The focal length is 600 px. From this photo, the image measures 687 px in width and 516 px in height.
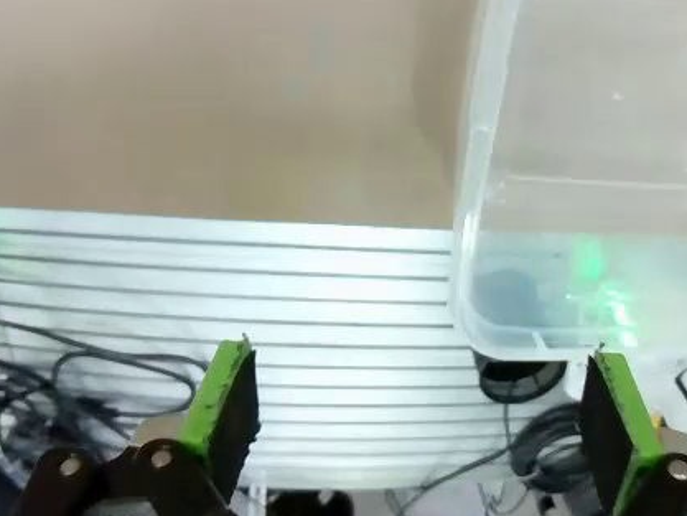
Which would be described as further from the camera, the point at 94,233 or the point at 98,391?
the point at 98,391

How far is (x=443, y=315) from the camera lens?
1.946ft

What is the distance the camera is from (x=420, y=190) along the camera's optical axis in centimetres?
34.3

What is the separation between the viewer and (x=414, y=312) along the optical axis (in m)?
0.587

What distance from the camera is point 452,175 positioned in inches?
13.32

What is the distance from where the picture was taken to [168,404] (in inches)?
25.47

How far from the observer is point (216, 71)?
297 mm

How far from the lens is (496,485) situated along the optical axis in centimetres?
77.3

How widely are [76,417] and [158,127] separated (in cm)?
45.9

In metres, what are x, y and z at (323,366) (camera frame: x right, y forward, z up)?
(-0.022, 0.624, -0.115)

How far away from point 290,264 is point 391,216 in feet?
0.693

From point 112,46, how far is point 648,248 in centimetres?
36.0

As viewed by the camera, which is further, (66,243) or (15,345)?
(15,345)

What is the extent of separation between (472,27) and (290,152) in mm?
120

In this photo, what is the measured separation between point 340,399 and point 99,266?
29.5 centimetres

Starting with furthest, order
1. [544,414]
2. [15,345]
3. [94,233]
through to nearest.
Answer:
[544,414] > [15,345] > [94,233]

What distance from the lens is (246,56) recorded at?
29.3 centimetres

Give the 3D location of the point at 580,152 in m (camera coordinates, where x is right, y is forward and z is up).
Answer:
(0.141, 0.333, 0.062)

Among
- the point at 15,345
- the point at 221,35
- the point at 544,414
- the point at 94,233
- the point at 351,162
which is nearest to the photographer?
the point at 221,35

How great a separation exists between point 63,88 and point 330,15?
15.1cm

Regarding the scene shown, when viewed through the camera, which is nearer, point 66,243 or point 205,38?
point 205,38

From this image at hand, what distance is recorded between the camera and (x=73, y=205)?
0.338 m

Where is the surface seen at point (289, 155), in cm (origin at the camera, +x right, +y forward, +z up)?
(-3.1, 32.8, 5.6)
